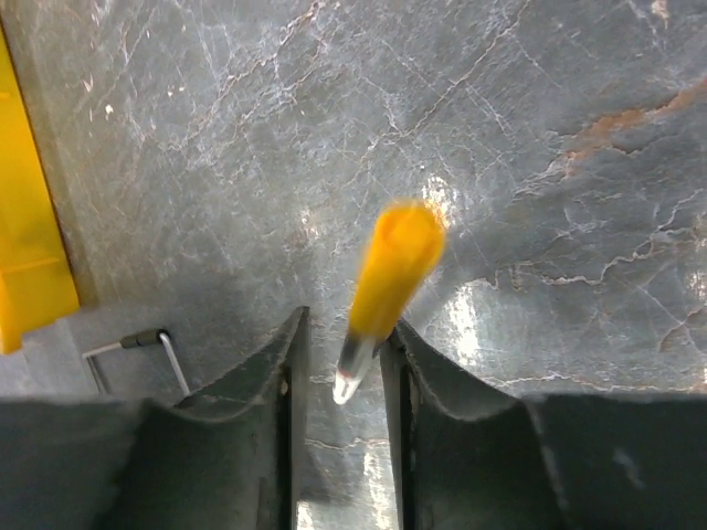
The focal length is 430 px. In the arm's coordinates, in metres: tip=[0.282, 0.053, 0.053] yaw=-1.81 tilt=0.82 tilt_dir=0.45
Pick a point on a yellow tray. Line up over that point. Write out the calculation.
Yellow tray: pixel (38, 292)
Where the gripper would land: (402, 284)
Gap right in the image ≈ -0.298 m
Gap up in the image ≈ -0.050 m
Image right, in the arm's axes = (cos(yaw), sin(yaw)) = (cos(-1.81), sin(-1.81)) = (-0.237, -0.972)
Image up, in the arm's axes = (-sin(yaw), cos(yaw)) = (0.972, -0.237)
Move = gap right · image right + gap up · image up = -0.298 · (-0.237, -0.972) + (-0.050) · (0.972, -0.237) = (0.022, 0.302) m
Target = tip + move = (0.282, 0.053) + (0.022, 0.302) = (0.304, 0.355) m
Distance to move = √(0.022² + 0.302²) = 0.303 m
Lined up already (within 0.02 m)? 0.303 ≥ 0.02, so no
